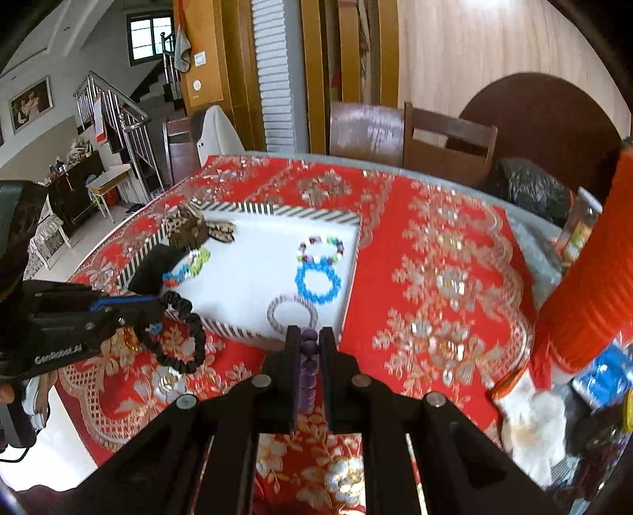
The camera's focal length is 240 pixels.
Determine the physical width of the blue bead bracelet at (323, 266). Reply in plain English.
About 2.1 inches.

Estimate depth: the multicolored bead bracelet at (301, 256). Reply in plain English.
It's about 13.5 inches away.

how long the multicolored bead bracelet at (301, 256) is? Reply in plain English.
Roughly 2.6 inches at its longest.

